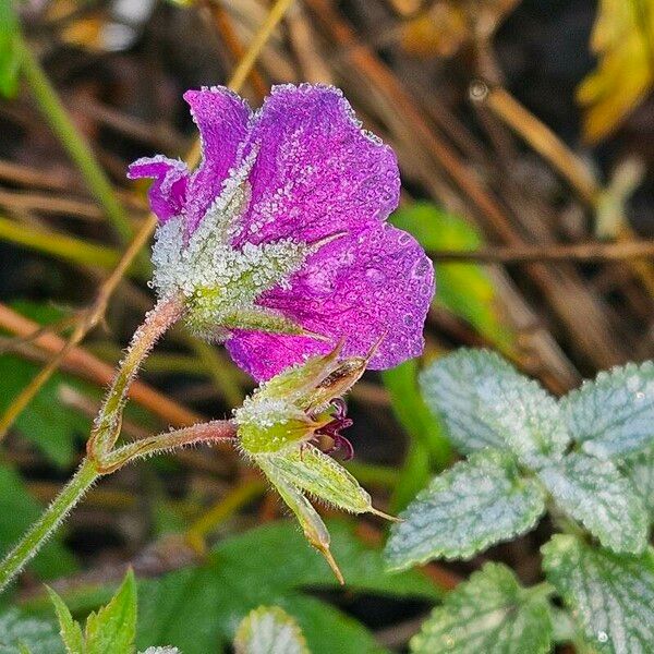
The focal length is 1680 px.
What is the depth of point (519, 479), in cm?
18.4
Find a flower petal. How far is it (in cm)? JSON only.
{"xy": [348, 304], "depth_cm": 16.9}
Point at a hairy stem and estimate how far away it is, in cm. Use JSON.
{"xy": [128, 374], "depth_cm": 16.2}
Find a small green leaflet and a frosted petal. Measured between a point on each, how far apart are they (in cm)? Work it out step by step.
Small green leaflet: pixel (465, 511), depth ~ 17.9 cm
Frosted petal: pixel (316, 169), depth ~ 16.5 cm
Gap across the image ~ 3.9 cm
Depth gap = 17.9 - 16.5 = 1.4 cm
Distance = sqrt(gap across the image**2 + depth gap**2) = sqrt(3.9**2 + 1.4**2) = 4.1 cm
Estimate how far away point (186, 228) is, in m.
0.169
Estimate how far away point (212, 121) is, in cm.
16.5
